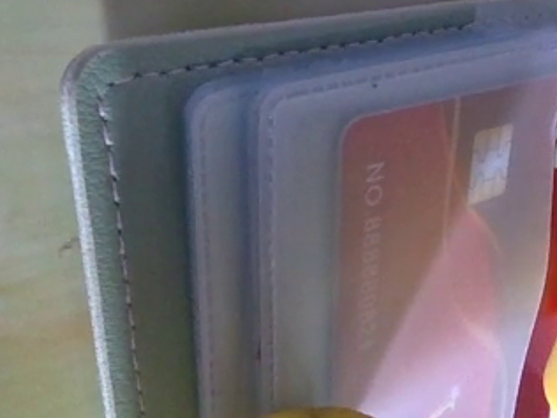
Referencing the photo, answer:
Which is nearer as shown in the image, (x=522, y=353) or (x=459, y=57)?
(x=459, y=57)

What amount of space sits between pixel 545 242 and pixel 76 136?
7.6 centimetres

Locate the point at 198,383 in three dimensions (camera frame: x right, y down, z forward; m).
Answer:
(-0.010, 0.021, 0.087)

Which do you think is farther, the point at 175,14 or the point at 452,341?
the point at 452,341

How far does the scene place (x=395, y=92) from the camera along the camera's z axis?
8.2 centimetres

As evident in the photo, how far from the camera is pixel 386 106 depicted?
82 mm

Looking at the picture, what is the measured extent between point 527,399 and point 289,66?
80mm

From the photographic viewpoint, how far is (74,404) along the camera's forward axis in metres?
0.09

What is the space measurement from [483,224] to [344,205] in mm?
27

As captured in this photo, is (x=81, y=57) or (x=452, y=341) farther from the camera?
(x=452, y=341)

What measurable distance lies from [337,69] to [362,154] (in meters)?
0.01

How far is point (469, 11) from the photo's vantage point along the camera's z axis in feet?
0.32

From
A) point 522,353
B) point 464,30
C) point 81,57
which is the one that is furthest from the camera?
point 522,353

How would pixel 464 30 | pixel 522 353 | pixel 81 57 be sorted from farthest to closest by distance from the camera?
pixel 522 353 > pixel 464 30 > pixel 81 57

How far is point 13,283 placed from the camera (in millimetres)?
77

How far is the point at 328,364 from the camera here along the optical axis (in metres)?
0.09

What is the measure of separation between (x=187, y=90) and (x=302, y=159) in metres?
0.01

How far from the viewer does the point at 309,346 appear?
3.47 inches

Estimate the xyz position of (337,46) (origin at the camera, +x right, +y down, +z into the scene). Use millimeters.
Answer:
(7, -20, 85)

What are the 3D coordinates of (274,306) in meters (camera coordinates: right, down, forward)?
(0.000, 0.011, 0.083)

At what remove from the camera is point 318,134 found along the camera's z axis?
0.08 m

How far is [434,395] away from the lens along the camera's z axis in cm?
10.6

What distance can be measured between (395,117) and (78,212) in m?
0.04
